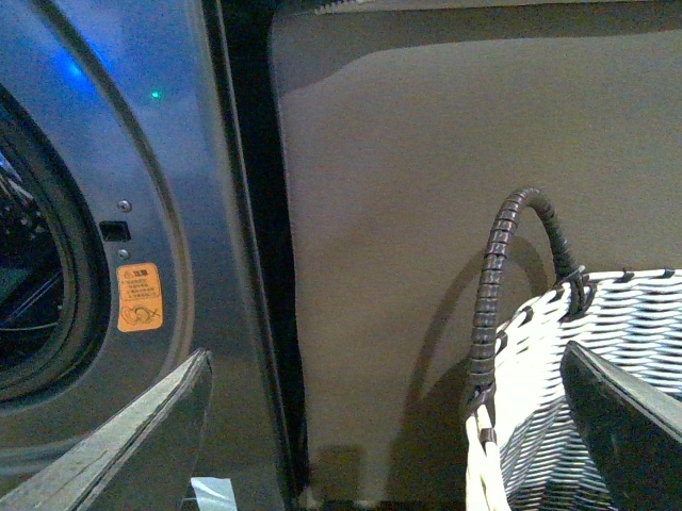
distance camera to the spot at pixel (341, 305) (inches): 14
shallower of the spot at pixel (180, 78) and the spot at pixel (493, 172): spot at pixel (180, 78)
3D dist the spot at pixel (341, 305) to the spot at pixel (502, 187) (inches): 6
